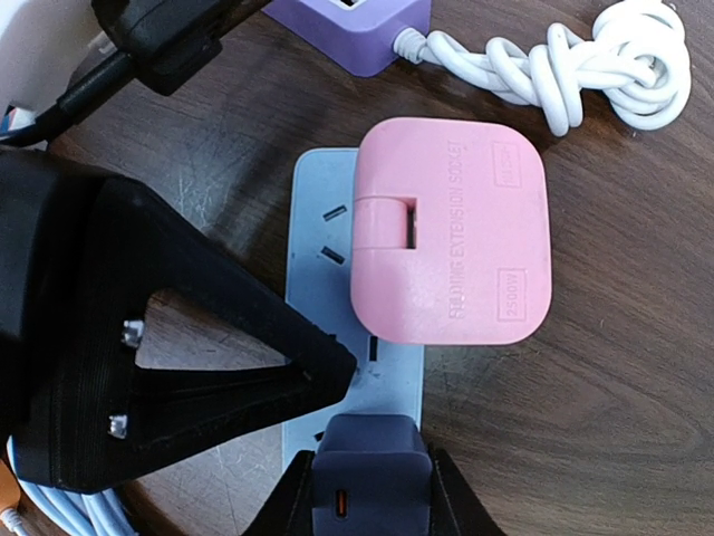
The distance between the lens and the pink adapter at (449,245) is 0.100 meters.
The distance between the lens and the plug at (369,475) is 0.078 meters.
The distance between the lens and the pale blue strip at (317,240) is 0.118 meters.
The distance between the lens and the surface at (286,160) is 0.151 meters.
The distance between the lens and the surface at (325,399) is 0.100 meters.
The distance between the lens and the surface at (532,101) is 0.117 meters.
